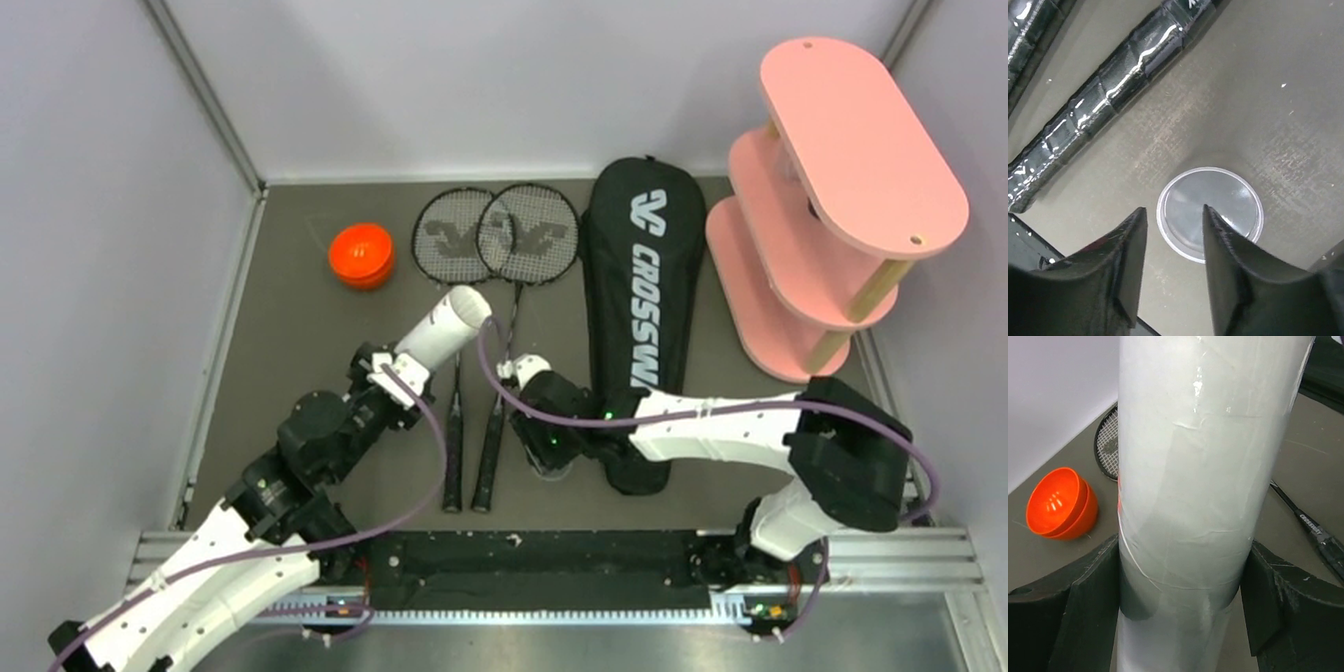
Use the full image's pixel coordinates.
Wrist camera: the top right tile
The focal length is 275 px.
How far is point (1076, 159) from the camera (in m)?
0.18
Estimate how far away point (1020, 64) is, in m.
0.16
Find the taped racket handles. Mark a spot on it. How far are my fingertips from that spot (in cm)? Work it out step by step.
Where the fingertips would meet: pixel (1173, 207), depth ≈ 14.9 cm
Taped racket handles: pixel (1096, 105), depth ≈ 14.8 cm
Forward = object depth - fingertip depth = 14.8 - 14.9 = -0.1 cm
Right of the fingertips ≈ -4.2 cm
Down from the fingertips ≈ -5.5 cm
Straight-line distance = √(forward² + right² + down²) = √((-0.1)² + (-4.2)² + (-5.5)²) = 6.9 cm
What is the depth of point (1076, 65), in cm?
16.4
